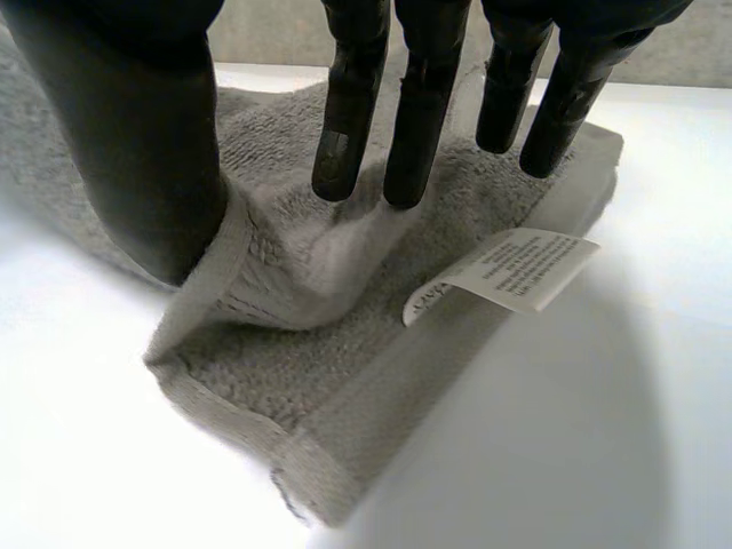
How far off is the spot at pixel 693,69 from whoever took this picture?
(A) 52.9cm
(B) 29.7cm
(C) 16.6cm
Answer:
A
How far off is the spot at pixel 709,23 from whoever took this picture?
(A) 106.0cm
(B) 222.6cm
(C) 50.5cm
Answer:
C
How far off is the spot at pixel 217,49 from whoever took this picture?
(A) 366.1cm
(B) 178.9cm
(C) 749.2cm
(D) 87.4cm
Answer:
D
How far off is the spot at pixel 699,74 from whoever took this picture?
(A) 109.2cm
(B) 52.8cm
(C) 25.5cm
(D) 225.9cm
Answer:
B
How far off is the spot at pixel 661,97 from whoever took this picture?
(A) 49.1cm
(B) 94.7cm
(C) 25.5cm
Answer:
A
